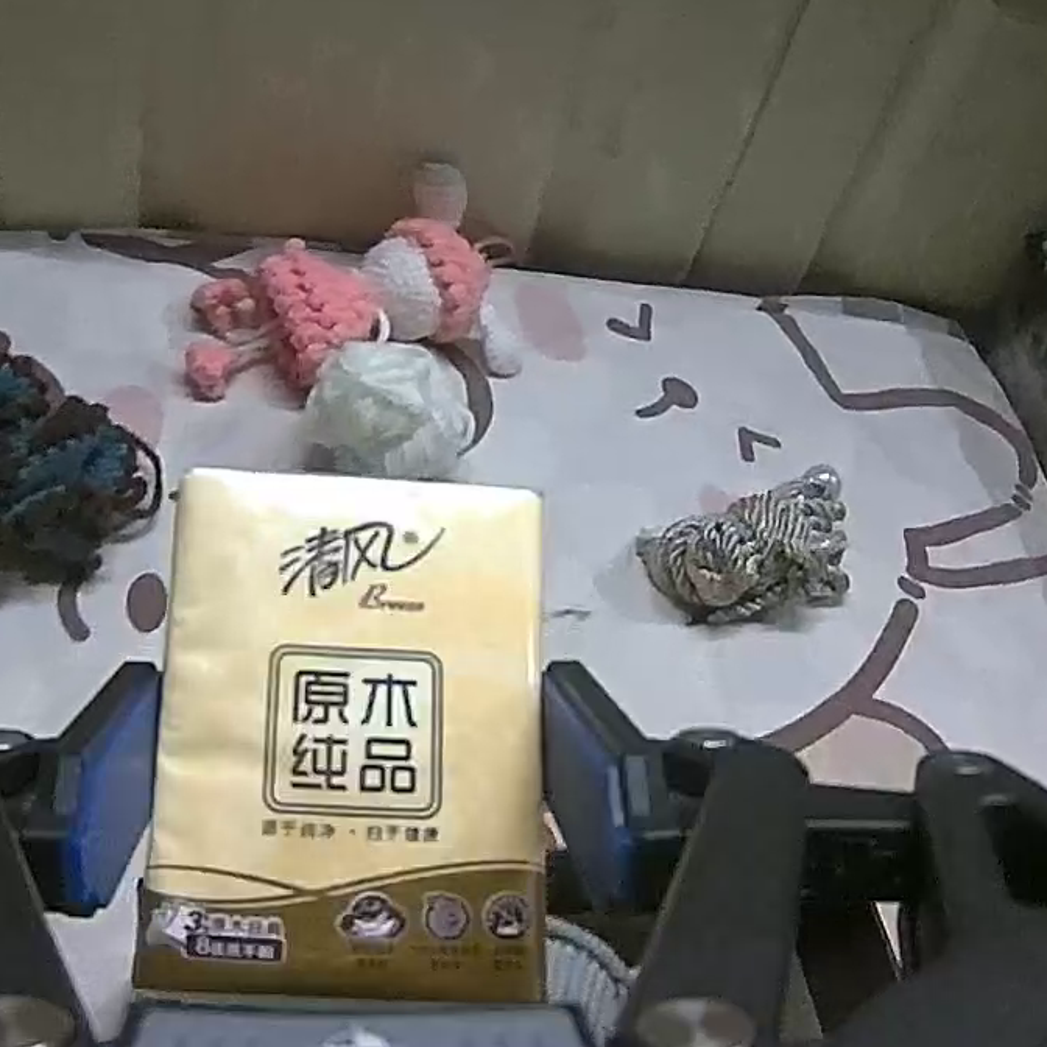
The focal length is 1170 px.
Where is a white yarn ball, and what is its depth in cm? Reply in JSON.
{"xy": [385, 410], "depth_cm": 42.2}
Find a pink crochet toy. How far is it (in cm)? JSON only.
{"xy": [419, 284], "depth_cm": 48.2}
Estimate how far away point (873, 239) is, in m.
0.570
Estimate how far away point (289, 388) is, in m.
0.479
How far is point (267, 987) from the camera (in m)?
0.123
